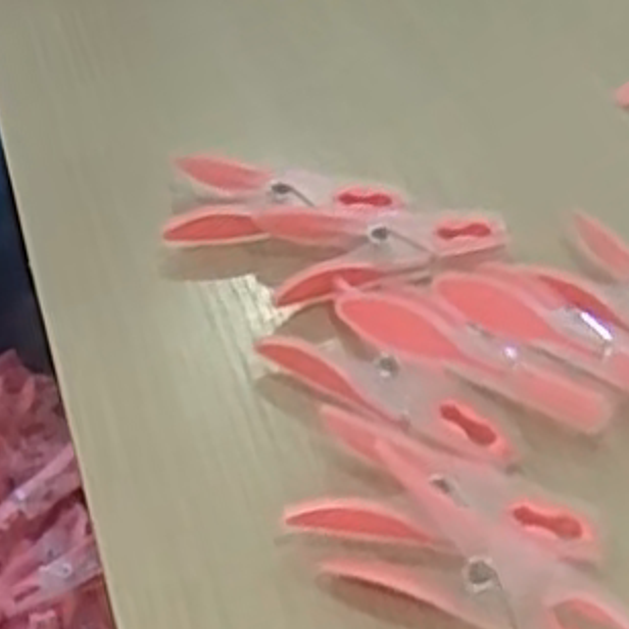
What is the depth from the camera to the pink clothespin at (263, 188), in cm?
41.3
